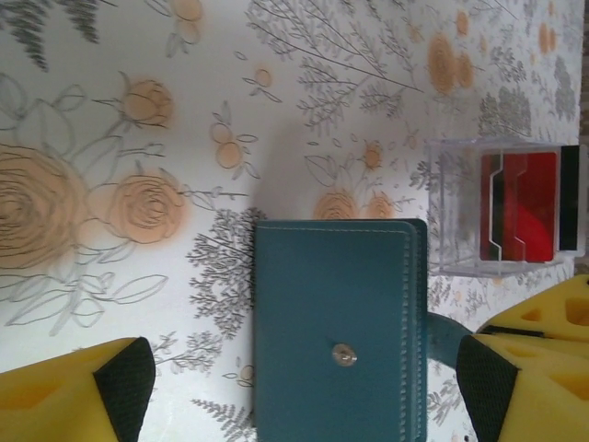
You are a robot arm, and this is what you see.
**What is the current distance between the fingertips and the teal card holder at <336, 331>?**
2.1 inches

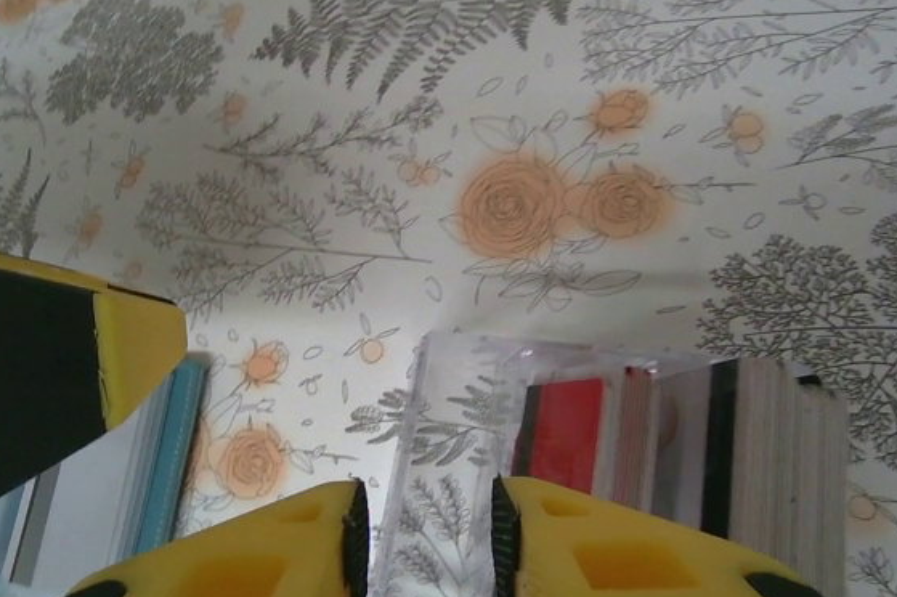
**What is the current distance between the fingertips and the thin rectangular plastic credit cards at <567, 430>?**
2.9 inches

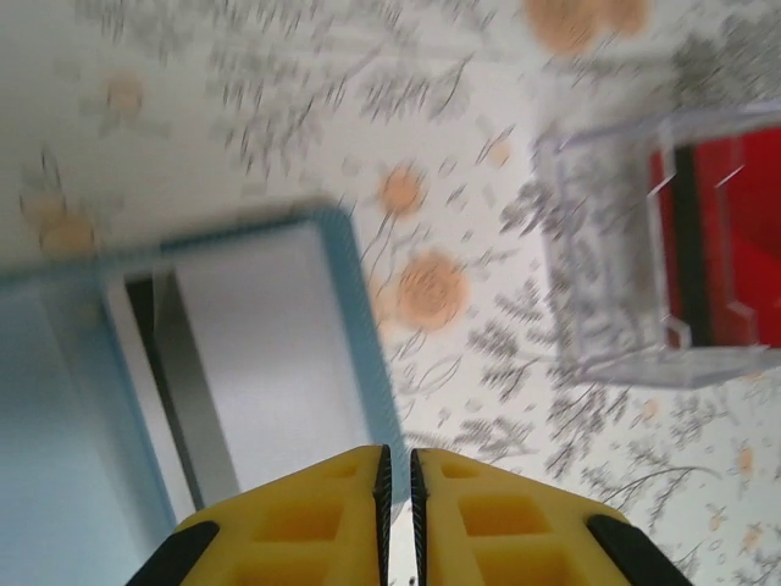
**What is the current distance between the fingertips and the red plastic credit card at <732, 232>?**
6.9 inches

